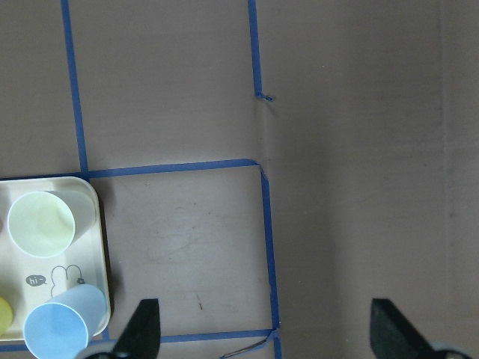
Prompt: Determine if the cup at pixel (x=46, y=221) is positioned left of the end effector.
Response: yes

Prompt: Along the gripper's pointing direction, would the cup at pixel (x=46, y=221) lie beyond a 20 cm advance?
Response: yes

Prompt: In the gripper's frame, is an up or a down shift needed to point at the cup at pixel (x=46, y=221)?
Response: down

